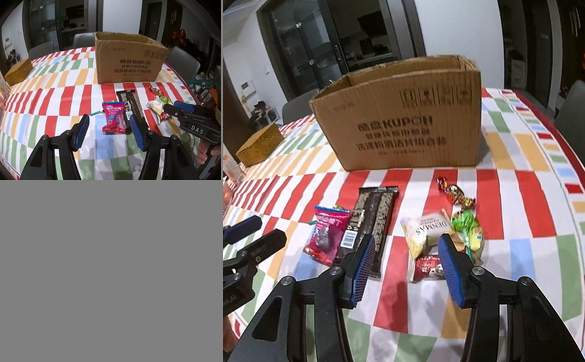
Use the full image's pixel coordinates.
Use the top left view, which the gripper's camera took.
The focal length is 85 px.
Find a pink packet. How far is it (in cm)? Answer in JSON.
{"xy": [114, 117], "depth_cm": 18.2}
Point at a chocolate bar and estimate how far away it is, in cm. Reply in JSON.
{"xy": [131, 105], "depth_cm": 22.2}
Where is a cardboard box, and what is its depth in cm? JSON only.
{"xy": [128, 61], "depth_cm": 23.3}
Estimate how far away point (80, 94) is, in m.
0.261
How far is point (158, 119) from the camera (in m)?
0.195
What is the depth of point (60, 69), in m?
0.361
